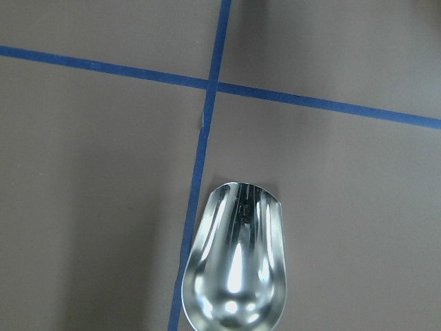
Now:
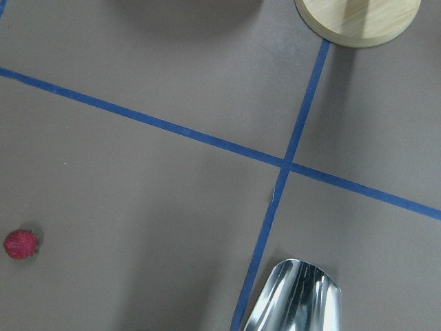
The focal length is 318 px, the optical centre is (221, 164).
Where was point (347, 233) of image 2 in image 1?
[283, 147]
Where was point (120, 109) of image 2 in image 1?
[13, 51]
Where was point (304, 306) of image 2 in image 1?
[247, 224]
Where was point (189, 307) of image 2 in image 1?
[134, 249]
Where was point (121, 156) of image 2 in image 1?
[27, 104]
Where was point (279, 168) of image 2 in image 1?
[205, 90]
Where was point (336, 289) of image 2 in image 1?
[276, 204]
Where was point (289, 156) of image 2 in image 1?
[214, 75]
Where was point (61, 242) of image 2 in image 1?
out of view
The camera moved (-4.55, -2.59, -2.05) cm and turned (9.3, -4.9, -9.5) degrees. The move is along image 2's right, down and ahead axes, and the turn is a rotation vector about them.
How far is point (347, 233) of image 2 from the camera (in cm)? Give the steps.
In image 1: (283, 147)
Lens distortion: small
Corrected for the turn = (283, 147) rotated by (-9.3, 4.9, 9.5) degrees = (310, 212)
Disparity in x = 310 - 347 = -37 px
Pixels from centre = 310 - 221 = 89 px
Depth = (focal length * move right - pixels from centre * move ahead) / disparity = (318 * (-4.55) - 89 * (-2.05)) / (-37) = (-1446.9 - (-182.45)) / (-37) = -1264.45 / (-37) = 34.2 cm
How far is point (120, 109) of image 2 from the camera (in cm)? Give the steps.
In image 1: (13, 51)
Lens distortion: small
Corrected for the turn = (13, 51) rotated by (-9.3, 4.9, 9.5) degrees = (74, 83)
Disparity in x = 74 - 120 = -46 px
Pixels from centre = 74 - 221 = -147 px
Depth = (focal length * move right - pixels from centre * move ahead) / disparity = (318 * (-4.55) - (-147) * (-2.05)) / (-46) = (-1446.9 - 301.35) / (-46) = -1748.25 / (-46) = 38.0 cm
